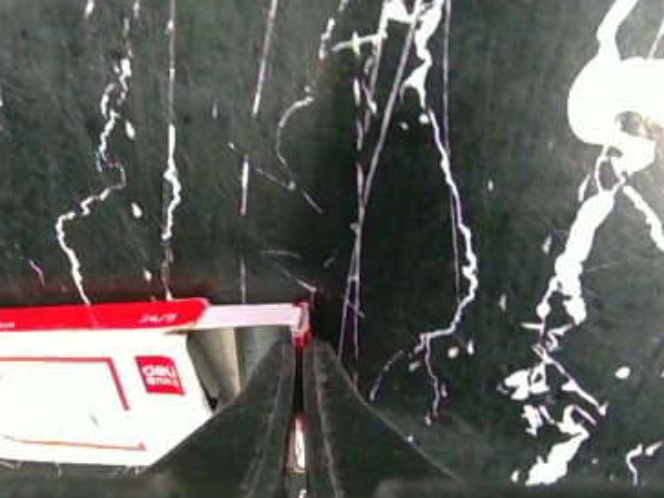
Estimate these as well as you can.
Please tell me the depth of the surface at x=551, y=409 as seen from the camera. A rough figure will do.
14 centimeters
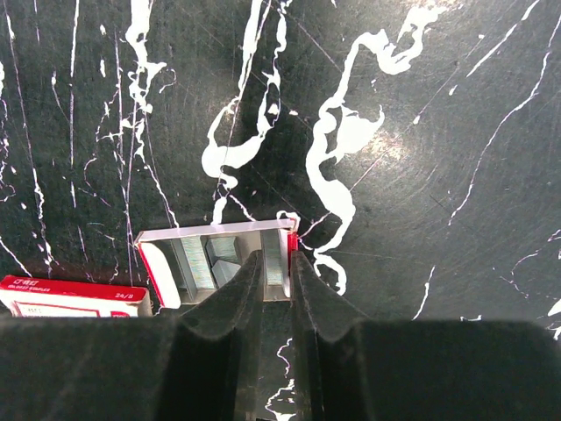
Please tell me the depth of the surface at x=242, y=96 as seen from the camera. A rough figure will do.
12 centimeters
